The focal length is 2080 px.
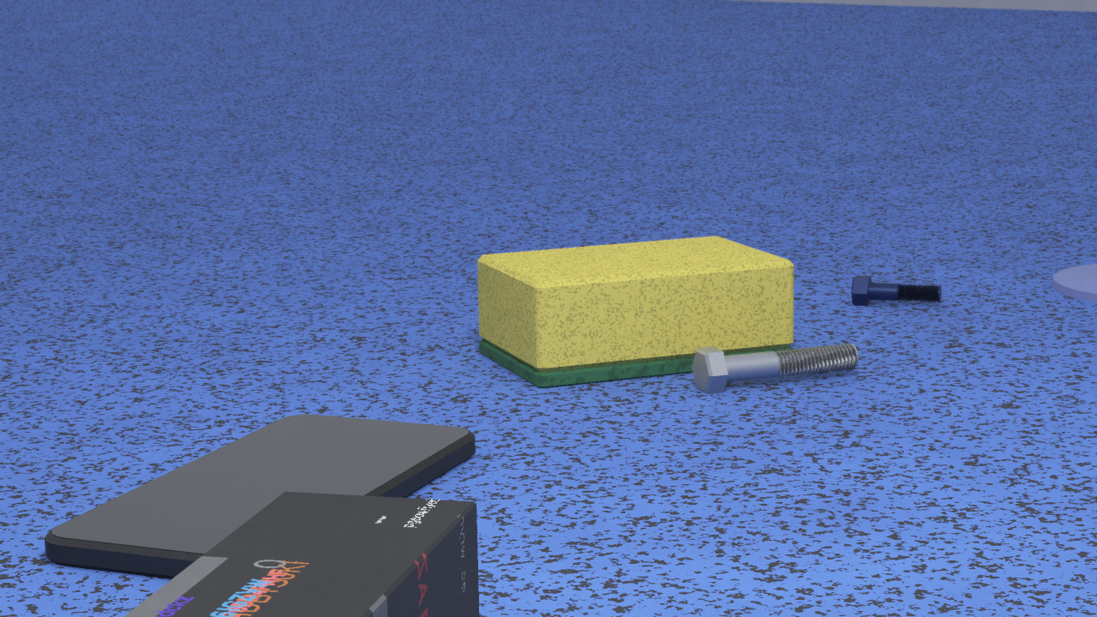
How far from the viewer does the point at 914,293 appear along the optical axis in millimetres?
918

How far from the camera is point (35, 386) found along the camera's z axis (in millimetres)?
797

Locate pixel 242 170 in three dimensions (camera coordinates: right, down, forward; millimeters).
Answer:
(-211, -95, 1429)

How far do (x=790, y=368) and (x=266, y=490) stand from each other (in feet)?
0.774

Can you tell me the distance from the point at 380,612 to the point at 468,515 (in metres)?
0.067

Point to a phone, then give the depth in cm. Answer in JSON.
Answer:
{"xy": [248, 482], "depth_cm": 63.0}

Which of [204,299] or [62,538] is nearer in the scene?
[62,538]

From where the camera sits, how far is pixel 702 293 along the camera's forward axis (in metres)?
0.796

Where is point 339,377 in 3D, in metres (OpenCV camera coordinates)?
(-0.081, 0.027, 0.804)

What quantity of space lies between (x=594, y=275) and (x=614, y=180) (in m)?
0.569

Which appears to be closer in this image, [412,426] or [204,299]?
[412,426]

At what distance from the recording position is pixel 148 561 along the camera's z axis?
0.567m

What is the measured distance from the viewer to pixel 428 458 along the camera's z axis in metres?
0.655

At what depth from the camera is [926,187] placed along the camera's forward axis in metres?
1.293

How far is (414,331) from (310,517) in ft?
1.295

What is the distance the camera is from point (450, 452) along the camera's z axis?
66.6 centimetres

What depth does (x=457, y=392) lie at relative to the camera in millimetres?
777

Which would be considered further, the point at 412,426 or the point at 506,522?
the point at 412,426
